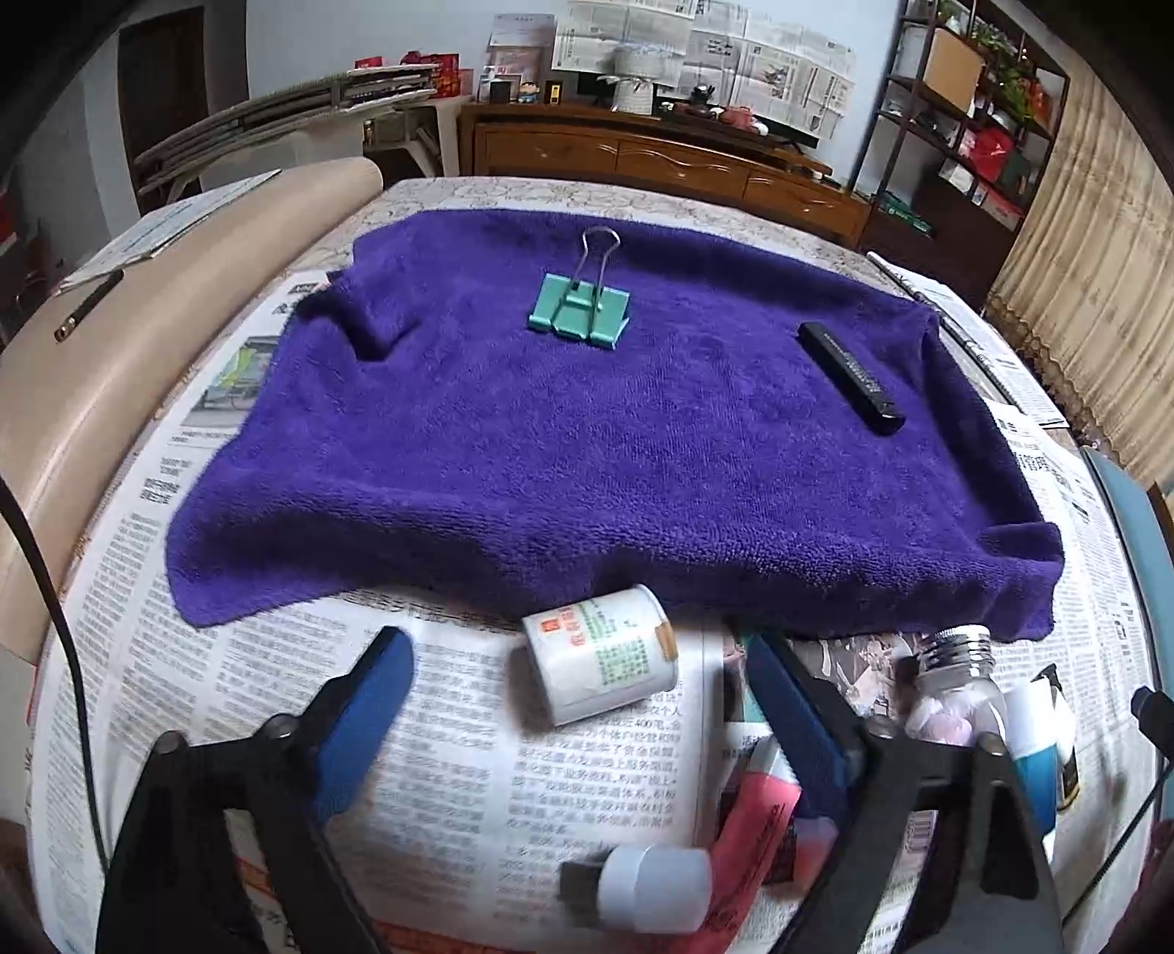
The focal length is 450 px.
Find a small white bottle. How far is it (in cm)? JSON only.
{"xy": [599, 660], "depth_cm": 9.5}
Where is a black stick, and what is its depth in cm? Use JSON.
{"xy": [851, 379], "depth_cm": 19.5}
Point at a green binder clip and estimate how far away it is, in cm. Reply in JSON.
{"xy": [579, 311], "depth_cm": 19.2}
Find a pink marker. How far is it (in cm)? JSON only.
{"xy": [756, 829], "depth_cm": 8.7}
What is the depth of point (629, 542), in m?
0.10
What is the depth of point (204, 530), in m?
0.10
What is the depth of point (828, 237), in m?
1.58
